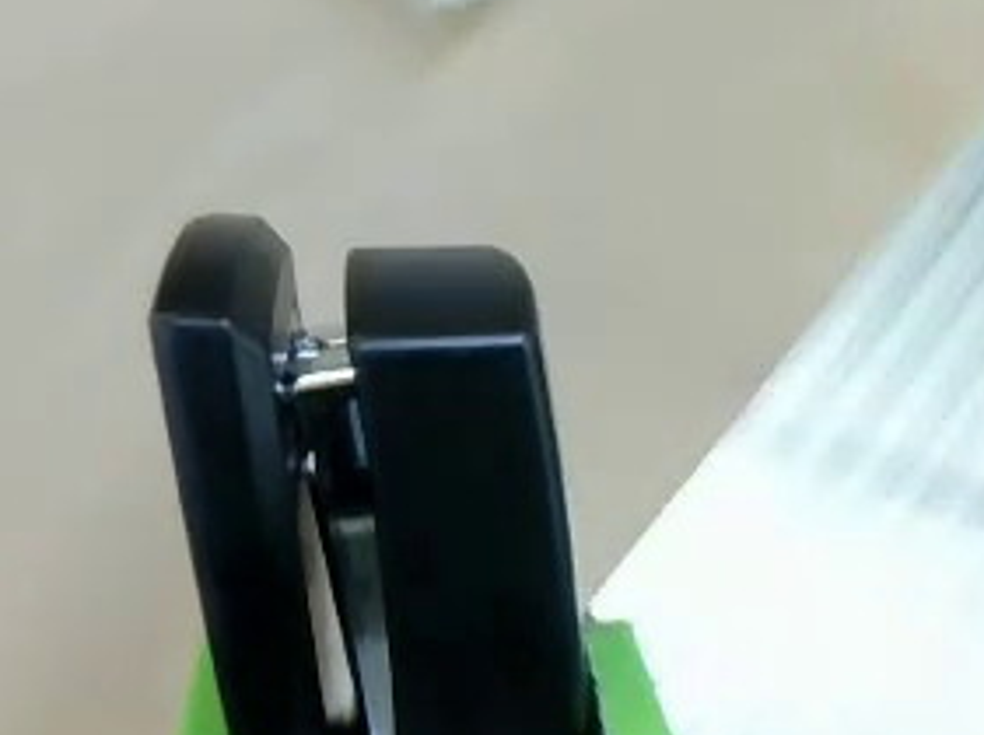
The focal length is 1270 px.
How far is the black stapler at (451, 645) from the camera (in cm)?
12.9
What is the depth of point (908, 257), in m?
0.62
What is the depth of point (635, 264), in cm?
45.3
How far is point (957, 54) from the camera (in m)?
0.48
